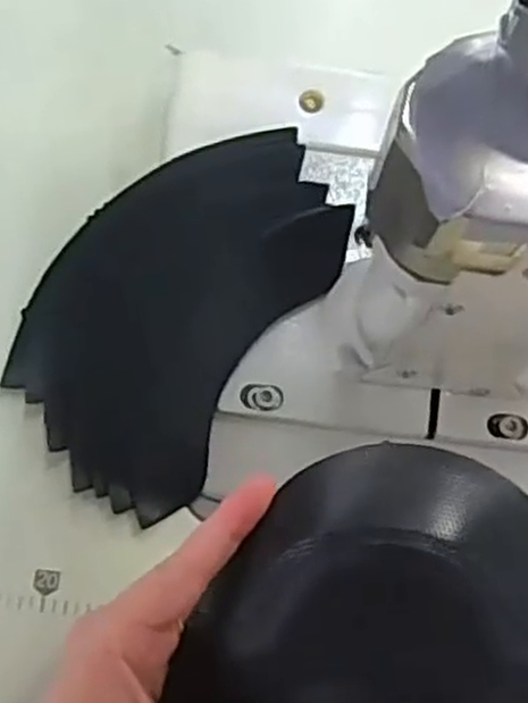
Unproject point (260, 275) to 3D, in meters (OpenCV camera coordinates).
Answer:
(-0.002, -0.033, 0.392)

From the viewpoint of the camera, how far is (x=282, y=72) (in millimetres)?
445

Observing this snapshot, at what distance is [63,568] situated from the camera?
14.19 inches

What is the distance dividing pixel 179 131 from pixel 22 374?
141 millimetres

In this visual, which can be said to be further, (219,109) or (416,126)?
(219,109)

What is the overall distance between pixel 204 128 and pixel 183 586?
0.241 metres

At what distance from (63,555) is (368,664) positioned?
0.162 meters

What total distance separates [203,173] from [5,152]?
121mm

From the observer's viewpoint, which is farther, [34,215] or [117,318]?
[34,215]

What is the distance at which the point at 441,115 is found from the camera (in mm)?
238

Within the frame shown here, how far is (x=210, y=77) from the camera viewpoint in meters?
0.442

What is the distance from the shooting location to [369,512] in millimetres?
275

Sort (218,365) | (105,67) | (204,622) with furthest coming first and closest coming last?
1. (105,67)
2. (218,365)
3. (204,622)

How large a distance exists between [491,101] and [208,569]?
16.5cm

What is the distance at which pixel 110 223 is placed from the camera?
1.347 feet

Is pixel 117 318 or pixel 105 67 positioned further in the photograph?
pixel 105 67

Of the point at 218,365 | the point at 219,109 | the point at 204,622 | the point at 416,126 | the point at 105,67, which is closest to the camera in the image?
the point at 416,126

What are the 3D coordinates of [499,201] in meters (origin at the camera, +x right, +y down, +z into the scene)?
(0.062, -0.038, 0.232)

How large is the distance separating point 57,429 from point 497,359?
0.663 ft

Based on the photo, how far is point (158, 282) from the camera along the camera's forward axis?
1.294 ft

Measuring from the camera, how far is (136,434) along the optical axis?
37.6 cm

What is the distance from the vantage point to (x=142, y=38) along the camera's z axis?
484mm

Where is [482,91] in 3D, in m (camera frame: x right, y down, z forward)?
(0.057, -0.067, 0.235)
